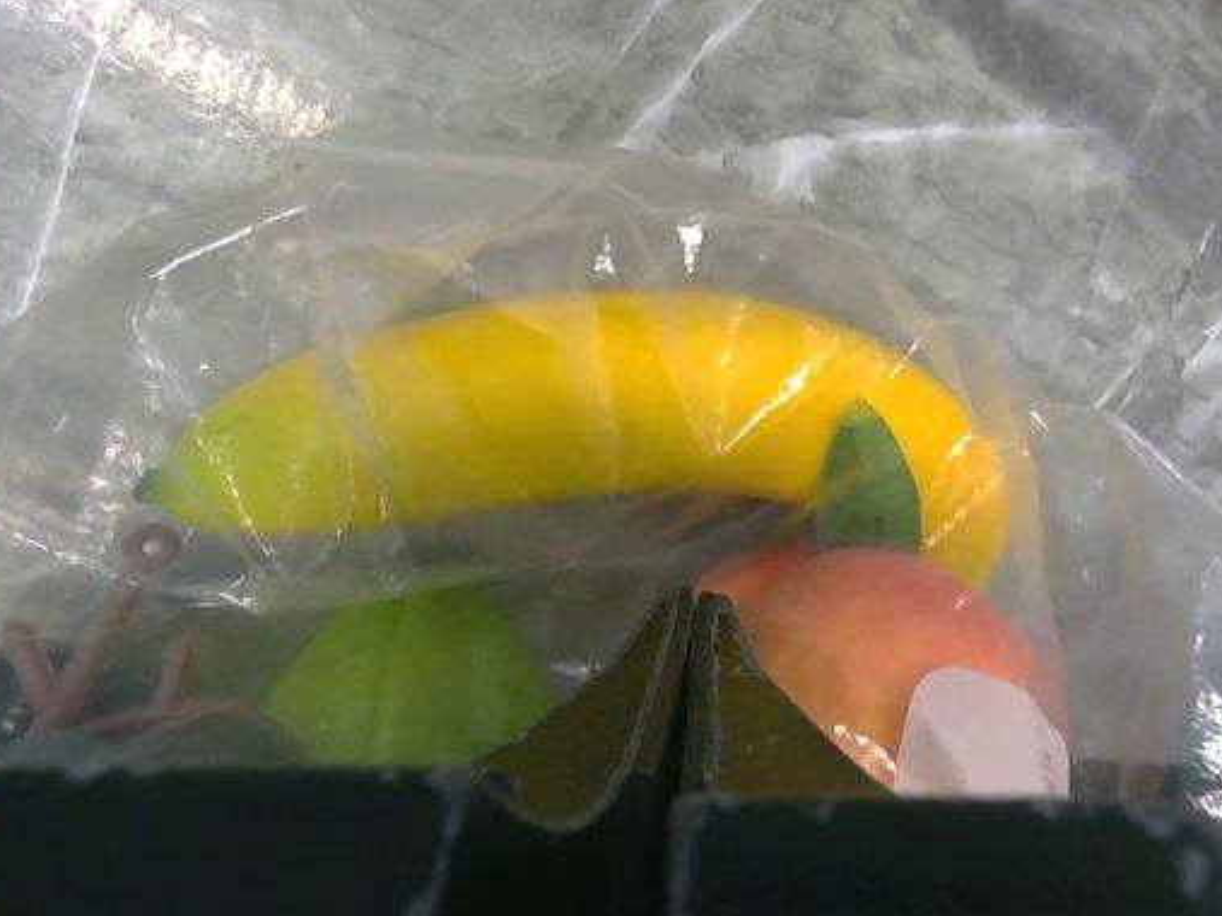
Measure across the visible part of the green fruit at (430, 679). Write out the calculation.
Real span ≈ 3.8 cm
Endpoints: (269, 710), (532, 660)
Span in pixels = √((532 - 269)² + (710 - 660)²) = 268 px
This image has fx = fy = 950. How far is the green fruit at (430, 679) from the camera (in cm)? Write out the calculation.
Distance = focal length × real span / span in pixels = 950 × 3.8 / 268 = 13.5 cm
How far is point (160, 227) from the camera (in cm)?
14.1
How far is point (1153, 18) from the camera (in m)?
0.216
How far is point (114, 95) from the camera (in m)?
0.135
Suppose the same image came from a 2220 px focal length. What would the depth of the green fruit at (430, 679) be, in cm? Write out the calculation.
Distance = focal length × real span / span in pixels = 2220 × 3.8 / 268 = 31.5 cm
